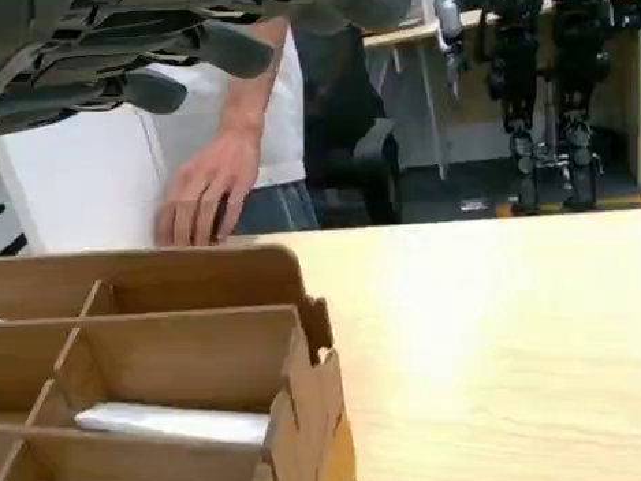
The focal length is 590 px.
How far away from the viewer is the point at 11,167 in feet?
1.45

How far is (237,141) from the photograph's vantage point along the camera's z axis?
2.160 feet

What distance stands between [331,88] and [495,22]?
0.90 meters

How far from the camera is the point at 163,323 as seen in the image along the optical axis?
235 millimetres

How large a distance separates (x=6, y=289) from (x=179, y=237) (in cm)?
30.1

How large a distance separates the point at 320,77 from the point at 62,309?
3.635ft

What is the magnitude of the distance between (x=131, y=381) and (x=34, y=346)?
0.160 feet

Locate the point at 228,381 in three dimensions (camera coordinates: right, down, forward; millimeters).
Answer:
(-38, 58, 239)

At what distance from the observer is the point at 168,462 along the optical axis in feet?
0.65

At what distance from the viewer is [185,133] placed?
0.71 m

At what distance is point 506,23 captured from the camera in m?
1.93

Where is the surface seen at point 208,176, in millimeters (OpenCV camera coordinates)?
(-120, -67, 618)

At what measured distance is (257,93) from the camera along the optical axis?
0.68m

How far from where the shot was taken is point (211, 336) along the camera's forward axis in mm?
232

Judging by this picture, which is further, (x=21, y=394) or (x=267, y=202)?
(x=267, y=202)

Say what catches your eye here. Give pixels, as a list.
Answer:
- white cards (170, 420)
